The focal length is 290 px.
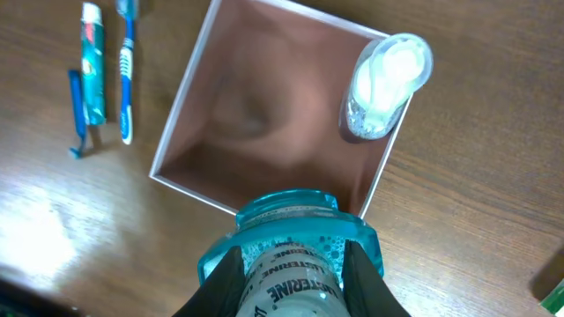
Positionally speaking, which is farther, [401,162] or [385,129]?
[401,162]

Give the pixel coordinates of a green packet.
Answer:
[554,302]

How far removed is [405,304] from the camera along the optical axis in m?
0.33

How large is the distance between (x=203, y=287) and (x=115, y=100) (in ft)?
1.22

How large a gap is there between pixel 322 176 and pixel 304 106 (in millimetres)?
85

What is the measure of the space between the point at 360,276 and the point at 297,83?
291 millimetres

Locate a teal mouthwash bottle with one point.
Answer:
(291, 231)

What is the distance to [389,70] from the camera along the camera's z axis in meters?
0.17

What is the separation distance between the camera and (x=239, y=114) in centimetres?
34.6

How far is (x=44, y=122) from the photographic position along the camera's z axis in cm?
37.7

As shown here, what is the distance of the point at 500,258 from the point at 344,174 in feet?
0.64

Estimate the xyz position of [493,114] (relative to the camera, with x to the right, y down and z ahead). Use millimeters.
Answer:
(238, -48, 315)

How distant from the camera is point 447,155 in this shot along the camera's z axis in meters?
0.32

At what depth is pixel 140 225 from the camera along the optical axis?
1.190 ft

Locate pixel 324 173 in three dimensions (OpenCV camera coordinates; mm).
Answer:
(53, 19, 336)

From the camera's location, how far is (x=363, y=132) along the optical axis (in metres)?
0.24

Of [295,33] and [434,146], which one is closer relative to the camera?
[295,33]

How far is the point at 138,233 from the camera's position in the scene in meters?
0.36

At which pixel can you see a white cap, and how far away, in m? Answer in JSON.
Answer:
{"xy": [387, 81], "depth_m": 0.168}
